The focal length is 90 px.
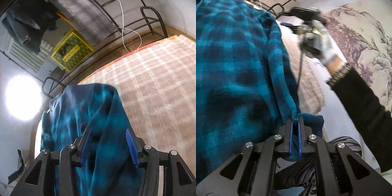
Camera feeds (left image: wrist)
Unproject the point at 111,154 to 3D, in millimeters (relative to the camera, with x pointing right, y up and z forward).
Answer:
(23, -101, 143)

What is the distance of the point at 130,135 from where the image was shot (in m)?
0.092

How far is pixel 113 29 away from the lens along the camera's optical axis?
56.3 centimetres

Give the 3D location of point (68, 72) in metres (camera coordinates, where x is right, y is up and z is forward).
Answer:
(-0.330, 0.283, 0.950)

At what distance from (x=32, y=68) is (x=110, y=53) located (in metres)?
0.940

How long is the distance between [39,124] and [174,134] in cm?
91.3

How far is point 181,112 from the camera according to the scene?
116mm

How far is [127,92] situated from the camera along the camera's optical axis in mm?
217

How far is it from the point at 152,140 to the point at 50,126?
16.81 inches

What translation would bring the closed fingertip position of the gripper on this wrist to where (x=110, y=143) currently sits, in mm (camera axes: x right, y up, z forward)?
(8, -39, 31)

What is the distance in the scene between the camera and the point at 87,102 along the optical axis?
267 mm

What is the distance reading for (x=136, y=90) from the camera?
0.203 m

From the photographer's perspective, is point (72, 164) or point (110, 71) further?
point (110, 71)

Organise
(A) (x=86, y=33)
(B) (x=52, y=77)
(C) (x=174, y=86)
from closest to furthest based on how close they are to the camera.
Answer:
1. (C) (x=174, y=86)
2. (A) (x=86, y=33)
3. (B) (x=52, y=77)

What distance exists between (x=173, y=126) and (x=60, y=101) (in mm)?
415

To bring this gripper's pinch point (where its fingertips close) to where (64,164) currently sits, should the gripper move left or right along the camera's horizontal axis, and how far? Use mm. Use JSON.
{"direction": "left", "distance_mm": 42}

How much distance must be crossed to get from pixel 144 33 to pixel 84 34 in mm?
767

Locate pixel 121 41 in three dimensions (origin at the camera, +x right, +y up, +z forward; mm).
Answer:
(254, 684, 928)

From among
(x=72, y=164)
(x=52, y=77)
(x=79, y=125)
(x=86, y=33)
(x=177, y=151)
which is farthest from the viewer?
(x=52, y=77)

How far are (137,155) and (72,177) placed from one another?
2.20 inches

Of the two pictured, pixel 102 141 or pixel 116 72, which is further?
pixel 116 72

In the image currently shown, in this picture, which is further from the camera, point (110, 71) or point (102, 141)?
point (110, 71)

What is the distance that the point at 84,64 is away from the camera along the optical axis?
1.179m

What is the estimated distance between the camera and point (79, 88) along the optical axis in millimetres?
339

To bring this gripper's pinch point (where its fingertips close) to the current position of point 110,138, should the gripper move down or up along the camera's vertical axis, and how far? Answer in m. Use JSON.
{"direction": "down", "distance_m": 0.030}

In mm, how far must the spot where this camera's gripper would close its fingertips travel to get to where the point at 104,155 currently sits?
61

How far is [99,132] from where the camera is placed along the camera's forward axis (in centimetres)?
17.8
